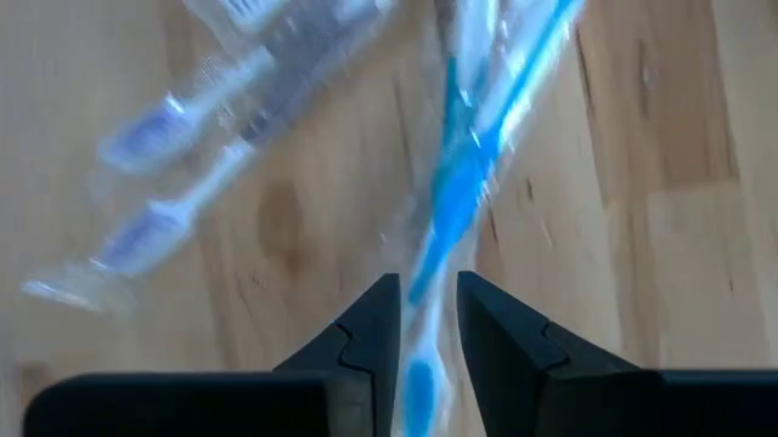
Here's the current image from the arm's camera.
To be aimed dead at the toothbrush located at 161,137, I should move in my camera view up.
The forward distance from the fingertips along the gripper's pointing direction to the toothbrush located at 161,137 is 0.043 metres.
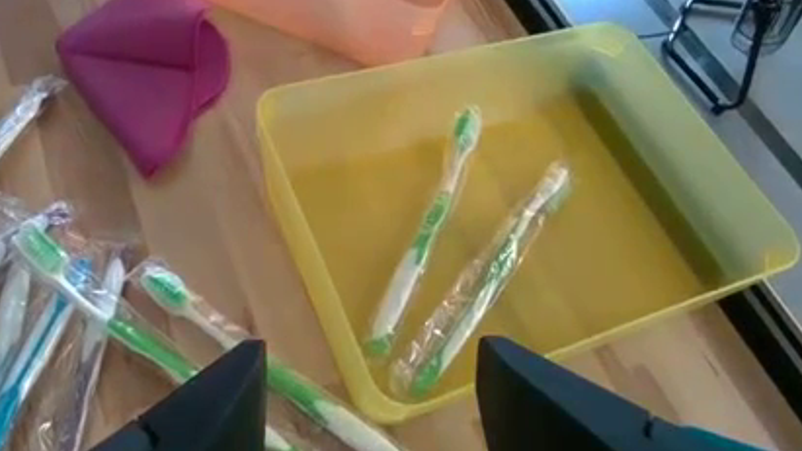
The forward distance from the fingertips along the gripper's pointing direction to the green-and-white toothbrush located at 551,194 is 0.291 metres.
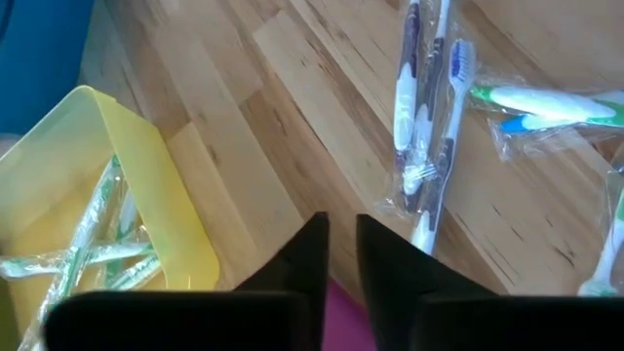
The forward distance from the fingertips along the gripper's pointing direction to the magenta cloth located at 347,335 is 0.057 metres.
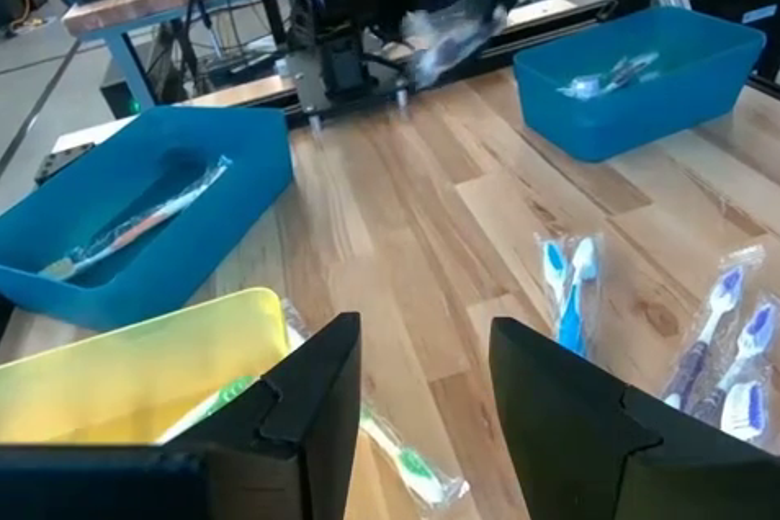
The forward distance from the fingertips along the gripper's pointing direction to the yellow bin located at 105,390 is 0.195 metres.
